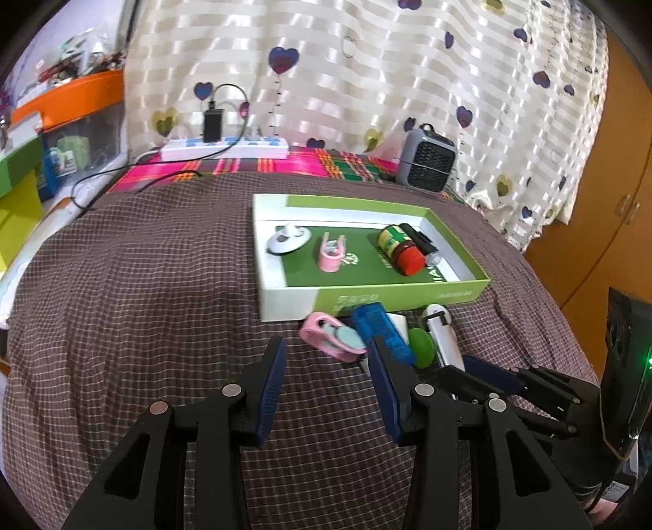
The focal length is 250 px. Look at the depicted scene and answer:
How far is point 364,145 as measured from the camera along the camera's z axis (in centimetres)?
56.6

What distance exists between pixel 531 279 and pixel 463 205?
243 mm

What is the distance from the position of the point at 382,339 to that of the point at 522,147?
857mm

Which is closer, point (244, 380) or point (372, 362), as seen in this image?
point (244, 380)

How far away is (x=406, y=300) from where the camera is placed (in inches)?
8.31

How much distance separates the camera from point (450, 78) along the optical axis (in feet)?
1.407

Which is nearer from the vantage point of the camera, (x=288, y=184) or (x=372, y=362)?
(x=372, y=362)

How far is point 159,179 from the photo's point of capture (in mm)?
318

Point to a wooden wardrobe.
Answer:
(611, 184)

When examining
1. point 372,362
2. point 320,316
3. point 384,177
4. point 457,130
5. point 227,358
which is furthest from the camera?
point 457,130

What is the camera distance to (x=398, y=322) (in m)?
0.192

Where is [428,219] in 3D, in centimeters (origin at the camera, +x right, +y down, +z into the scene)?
(14.9, -8.3, 33.3)

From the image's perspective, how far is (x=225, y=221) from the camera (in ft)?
0.863

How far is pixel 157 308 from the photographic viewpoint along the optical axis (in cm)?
17.3

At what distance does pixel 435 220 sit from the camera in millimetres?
320

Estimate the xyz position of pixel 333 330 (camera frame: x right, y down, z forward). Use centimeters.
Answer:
(0.6, 3.8, 17.6)

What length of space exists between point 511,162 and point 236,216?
0.828m
